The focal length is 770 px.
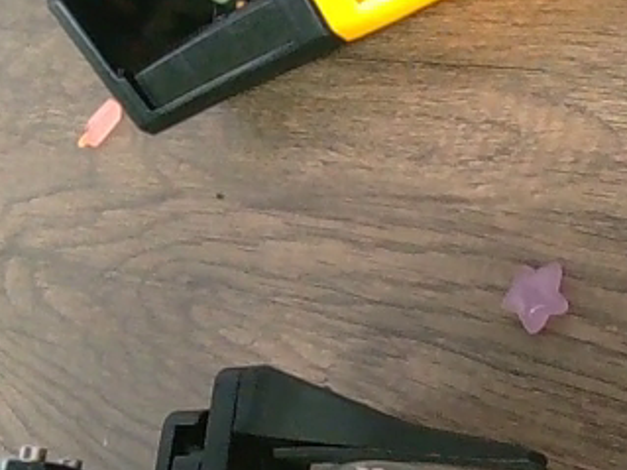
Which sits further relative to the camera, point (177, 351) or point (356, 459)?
point (177, 351)

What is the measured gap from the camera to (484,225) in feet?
0.817

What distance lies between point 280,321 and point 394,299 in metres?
0.058

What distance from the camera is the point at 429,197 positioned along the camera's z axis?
269mm

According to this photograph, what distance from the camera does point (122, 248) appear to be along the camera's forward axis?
0.405 metres

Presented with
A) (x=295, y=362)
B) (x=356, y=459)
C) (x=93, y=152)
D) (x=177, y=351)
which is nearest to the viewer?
(x=356, y=459)

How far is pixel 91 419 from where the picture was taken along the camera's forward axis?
38.8 cm

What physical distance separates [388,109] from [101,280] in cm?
19.4

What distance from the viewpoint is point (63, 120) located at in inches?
19.18

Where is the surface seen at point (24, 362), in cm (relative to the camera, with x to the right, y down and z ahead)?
(-16.1, 7.2, 45.0)

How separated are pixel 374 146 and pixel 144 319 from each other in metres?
0.151

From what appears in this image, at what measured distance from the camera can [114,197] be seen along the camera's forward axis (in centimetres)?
42.2

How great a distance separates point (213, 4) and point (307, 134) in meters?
0.108

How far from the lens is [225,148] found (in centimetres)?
36.3

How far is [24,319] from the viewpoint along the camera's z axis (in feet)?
1.518

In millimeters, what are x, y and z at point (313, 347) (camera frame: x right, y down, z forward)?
(0, 43, 292)

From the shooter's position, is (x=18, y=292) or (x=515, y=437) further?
(x=18, y=292)

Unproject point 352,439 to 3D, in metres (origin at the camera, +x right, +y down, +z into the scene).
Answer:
(0.010, 0.052, 0.192)

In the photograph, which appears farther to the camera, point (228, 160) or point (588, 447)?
point (228, 160)

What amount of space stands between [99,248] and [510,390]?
262 mm

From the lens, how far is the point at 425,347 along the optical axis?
0.834 feet

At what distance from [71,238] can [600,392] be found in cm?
32.4

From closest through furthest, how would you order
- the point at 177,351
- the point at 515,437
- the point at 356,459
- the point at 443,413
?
the point at 356,459
the point at 515,437
the point at 443,413
the point at 177,351
